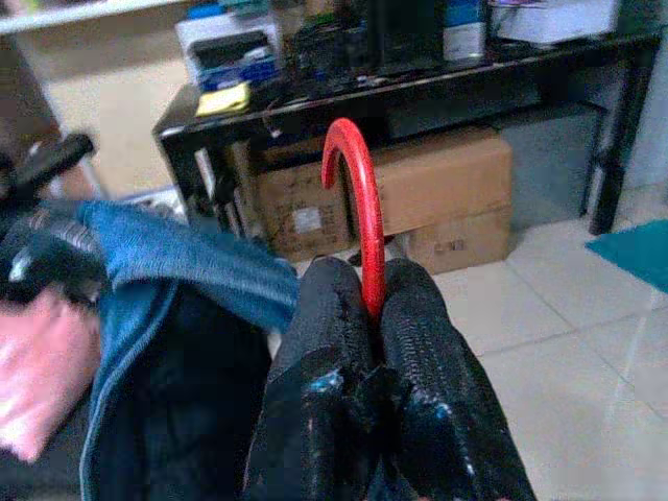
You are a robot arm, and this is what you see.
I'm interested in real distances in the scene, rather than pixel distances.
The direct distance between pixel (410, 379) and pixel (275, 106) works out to 111 cm.
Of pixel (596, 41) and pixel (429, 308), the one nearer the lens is pixel (429, 308).
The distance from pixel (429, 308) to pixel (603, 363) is 117 cm.
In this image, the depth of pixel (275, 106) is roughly 109 cm.
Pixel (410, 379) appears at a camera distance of 6 cm.
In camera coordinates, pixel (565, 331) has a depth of 110 cm.
